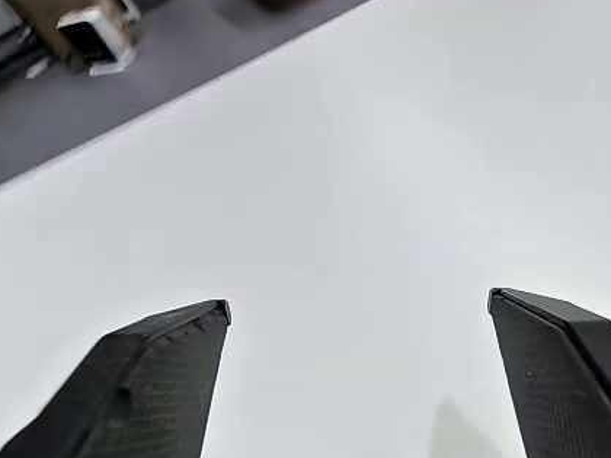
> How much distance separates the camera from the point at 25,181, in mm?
Looks like 460 mm.
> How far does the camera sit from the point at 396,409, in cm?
It's roughly 16.6 cm from the lens.
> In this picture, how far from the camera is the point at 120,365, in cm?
Depth: 6.4 cm.
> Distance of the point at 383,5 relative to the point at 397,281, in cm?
32.4 cm
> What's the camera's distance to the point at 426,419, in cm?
About 15.9 cm.
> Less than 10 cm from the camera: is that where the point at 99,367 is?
Yes
